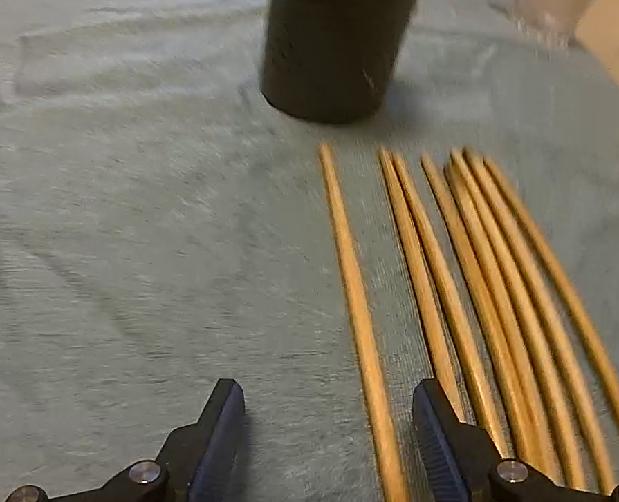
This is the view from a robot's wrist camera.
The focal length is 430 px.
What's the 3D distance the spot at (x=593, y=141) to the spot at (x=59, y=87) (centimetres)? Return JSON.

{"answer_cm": 37.8}

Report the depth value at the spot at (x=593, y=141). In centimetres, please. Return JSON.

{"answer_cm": 26.6}

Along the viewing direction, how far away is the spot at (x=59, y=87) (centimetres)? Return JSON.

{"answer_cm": 22.3}

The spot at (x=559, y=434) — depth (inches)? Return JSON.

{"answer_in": 5.4}

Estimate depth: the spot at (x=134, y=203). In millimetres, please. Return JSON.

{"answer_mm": 178}

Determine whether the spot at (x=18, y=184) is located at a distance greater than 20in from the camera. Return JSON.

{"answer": false}

